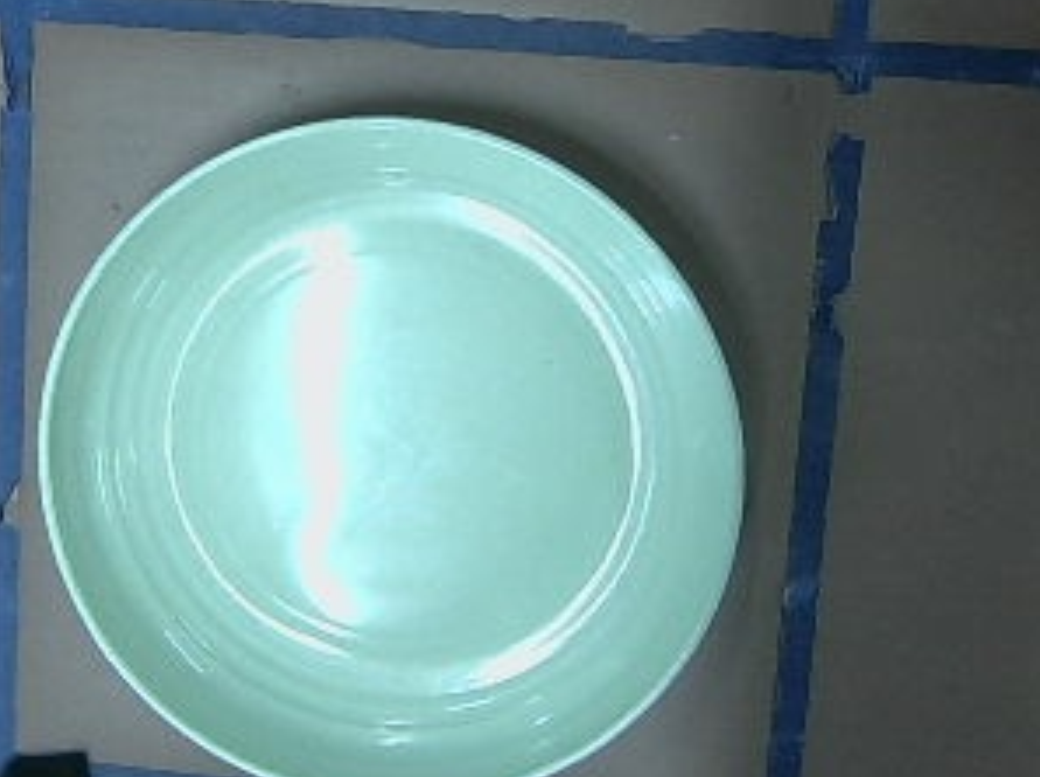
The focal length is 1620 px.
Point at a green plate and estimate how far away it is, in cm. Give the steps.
Position in the image: (390, 460)
Edges: (40, 462), (744, 462)
Size in the image = 744 - 40 = 704 px
True size ~ 20.6 cm
Depth = focal length * true size / size in the image = 1620 * 20.6 / 704 = 47.4 cm
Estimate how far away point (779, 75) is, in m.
0.460
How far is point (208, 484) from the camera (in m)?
0.488
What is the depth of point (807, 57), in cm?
45.8
